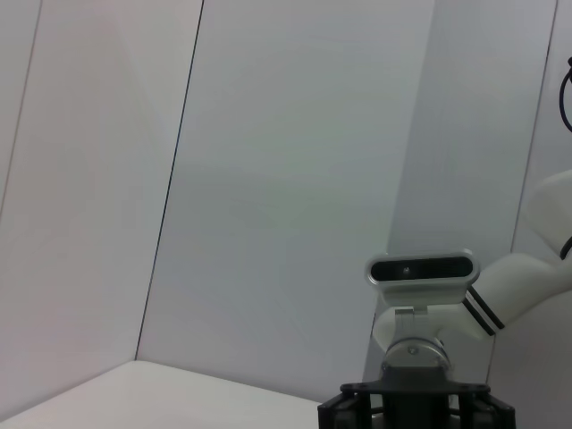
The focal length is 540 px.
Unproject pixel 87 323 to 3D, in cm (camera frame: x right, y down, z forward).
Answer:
(-26.2, 14.6, 74.5)

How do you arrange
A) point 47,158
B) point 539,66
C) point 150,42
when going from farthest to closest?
point 539,66 > point 150,42 > point 47,158

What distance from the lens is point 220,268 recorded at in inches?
35.53

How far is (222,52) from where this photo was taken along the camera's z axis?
91.0 centimetres

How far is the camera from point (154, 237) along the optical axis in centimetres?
89.9

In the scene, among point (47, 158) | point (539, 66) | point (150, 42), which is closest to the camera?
point (47, 158)

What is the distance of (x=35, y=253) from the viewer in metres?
0.607

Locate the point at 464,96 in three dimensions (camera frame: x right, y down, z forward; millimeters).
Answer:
(426, -280, 1269)

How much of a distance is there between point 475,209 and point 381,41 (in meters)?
0.531

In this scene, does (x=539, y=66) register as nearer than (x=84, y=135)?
No

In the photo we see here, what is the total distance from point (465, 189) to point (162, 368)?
0.771 meters

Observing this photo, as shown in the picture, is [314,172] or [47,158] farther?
[314,172]

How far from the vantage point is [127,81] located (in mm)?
730

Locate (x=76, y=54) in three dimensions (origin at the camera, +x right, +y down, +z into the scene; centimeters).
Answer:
(-22.8, -18.3, 61.5)

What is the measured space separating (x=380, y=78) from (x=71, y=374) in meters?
0.630

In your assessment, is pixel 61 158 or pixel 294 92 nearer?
pixel 61 158

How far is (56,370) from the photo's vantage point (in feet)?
2.277

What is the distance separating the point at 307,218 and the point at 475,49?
68.4 cm

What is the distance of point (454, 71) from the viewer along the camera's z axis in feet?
4.180

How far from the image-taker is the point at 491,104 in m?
1.258

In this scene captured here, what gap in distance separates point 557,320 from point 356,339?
637 millimetres

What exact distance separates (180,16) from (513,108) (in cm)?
79.7

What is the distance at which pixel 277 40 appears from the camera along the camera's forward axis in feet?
2.950
